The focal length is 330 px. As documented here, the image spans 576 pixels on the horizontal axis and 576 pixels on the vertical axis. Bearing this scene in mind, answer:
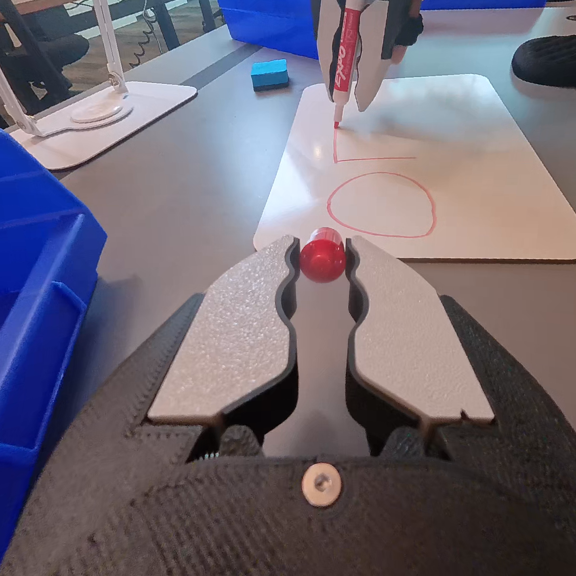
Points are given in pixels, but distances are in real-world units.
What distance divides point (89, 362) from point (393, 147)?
0.293 m

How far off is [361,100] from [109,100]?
359mm

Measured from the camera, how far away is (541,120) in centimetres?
28.7

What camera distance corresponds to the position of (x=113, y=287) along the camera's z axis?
0.792 ft

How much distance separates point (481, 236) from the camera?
0.209 m

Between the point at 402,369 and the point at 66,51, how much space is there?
8.170ft

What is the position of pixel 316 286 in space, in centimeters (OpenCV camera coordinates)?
(2.0, -0.2, 21.0)

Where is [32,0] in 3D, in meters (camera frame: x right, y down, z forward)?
(-0.959, -1.101, 1.271)

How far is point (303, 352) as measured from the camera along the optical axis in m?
0.184

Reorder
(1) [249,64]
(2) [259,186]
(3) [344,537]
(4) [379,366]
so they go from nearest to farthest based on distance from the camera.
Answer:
1. (3) [344,537]
2. (4) [379,366]
3. (2) [259,186]
4. (1) [249,64]

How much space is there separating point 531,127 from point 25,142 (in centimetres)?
56.5

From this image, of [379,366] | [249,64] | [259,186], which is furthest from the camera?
[249,64]

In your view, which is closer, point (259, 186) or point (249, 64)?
point (259, 186)

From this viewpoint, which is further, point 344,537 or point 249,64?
point 249,64

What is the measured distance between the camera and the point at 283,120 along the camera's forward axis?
0.366 metres

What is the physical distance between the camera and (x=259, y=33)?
0.555m

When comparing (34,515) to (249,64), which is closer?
(34,515)

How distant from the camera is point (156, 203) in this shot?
0.982 ft

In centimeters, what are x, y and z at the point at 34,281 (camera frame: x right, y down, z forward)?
(-12.6, -0.5, 18.0)

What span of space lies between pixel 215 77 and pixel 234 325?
0.537m

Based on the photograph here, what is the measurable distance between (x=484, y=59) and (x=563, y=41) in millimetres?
91

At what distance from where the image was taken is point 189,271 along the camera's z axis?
23.9cm

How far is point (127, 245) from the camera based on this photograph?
0.268 m
